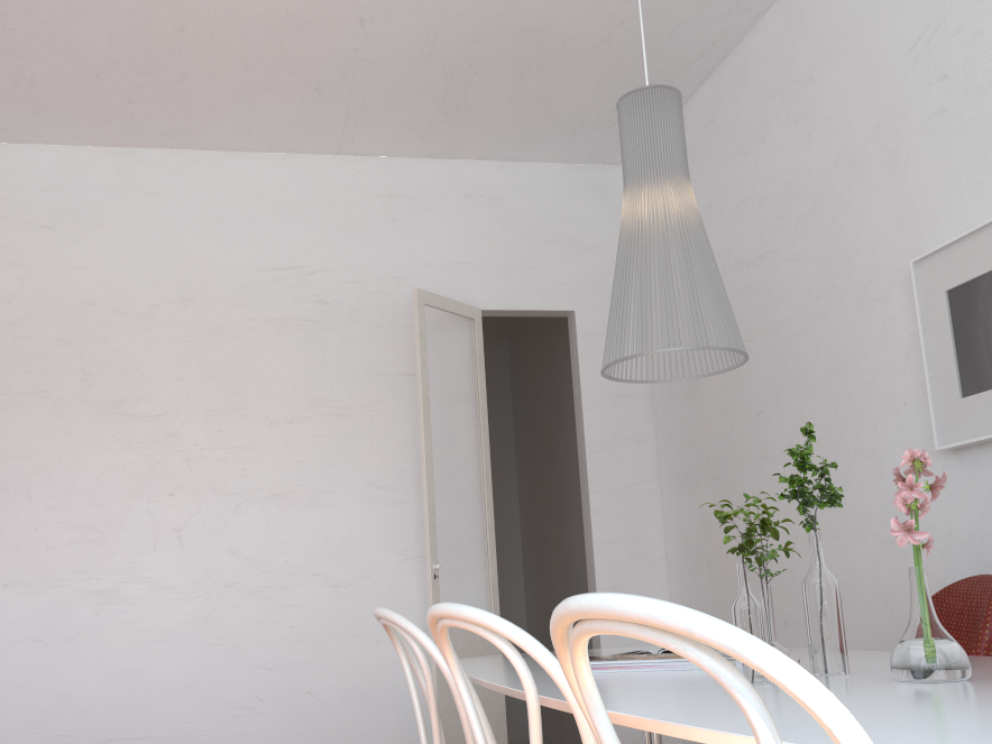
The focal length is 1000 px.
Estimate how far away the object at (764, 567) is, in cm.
169.4
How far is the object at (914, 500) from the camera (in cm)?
149.2
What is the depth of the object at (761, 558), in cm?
154.4
